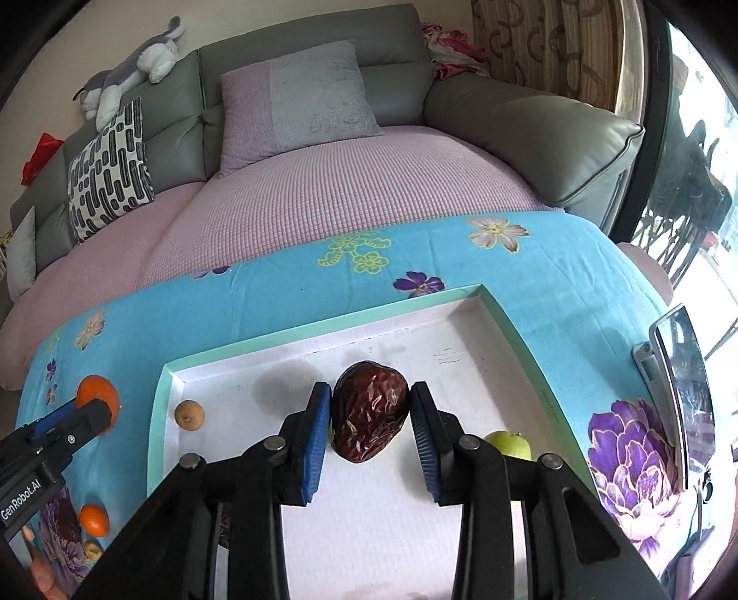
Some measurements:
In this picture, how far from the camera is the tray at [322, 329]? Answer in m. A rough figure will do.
0.22m

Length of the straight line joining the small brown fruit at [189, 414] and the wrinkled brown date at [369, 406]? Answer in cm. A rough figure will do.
16cm

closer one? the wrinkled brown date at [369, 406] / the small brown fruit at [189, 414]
The wrinkled brown date

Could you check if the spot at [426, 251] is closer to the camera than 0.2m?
No

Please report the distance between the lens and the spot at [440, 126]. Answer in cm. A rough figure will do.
62cm

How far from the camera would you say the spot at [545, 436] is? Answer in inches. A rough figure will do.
6in

